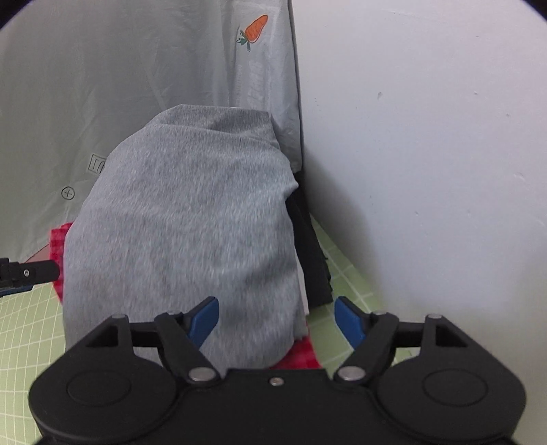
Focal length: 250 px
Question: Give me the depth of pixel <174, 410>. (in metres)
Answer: Roughly 0.041 m from the viewpoint.

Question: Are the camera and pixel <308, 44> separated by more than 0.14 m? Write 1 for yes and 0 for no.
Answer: 1

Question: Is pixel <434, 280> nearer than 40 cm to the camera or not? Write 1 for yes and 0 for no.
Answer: 1

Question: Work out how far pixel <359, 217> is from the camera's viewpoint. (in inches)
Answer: Pixel <359, 217> sits about 10.1 in away.

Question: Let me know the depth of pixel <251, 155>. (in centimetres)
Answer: 26.4 cm or so.

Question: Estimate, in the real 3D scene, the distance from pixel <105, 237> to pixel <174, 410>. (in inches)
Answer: About 8.0 in apart.

